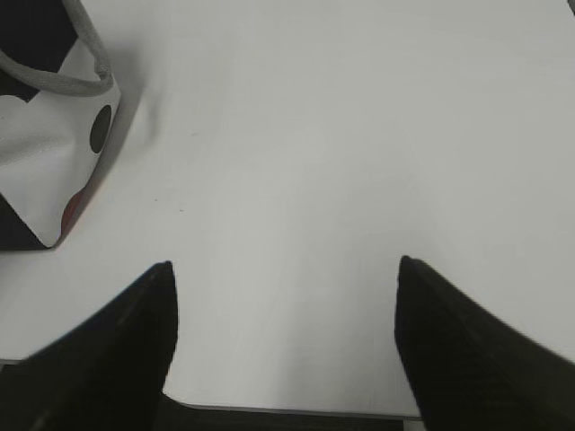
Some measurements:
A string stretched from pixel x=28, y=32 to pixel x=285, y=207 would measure 9.7 inches.
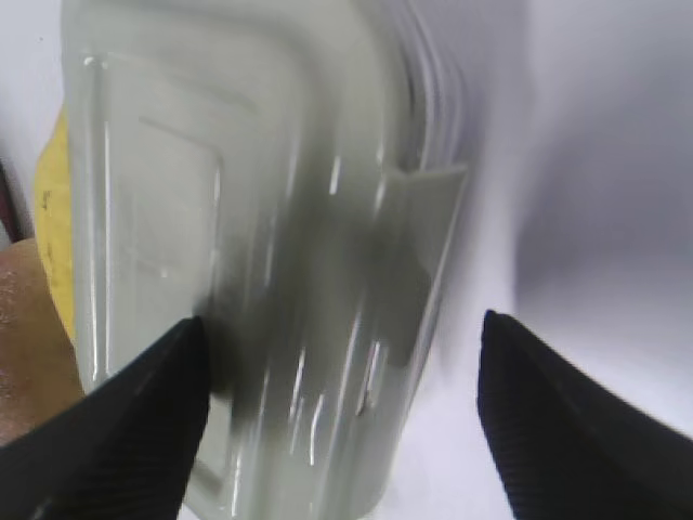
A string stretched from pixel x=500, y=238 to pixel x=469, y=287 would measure 0.7 inches.
